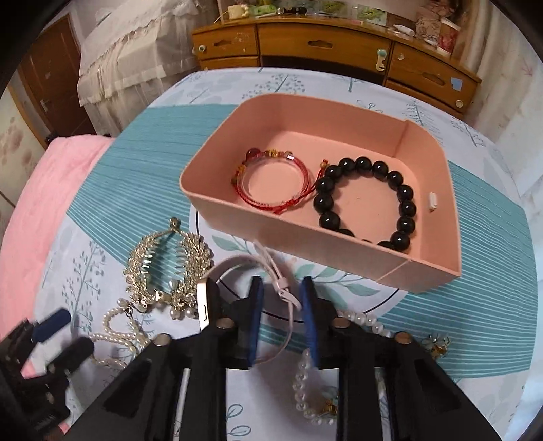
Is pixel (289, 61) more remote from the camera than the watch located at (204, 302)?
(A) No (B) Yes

B

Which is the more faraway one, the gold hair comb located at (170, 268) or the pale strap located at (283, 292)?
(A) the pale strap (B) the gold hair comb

B

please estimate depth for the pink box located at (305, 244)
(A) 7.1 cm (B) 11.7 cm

B

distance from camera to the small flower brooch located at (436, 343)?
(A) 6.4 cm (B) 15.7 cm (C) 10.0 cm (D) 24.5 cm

C

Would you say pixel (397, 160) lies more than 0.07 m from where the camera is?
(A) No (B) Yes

B

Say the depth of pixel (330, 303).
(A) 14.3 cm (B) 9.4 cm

B

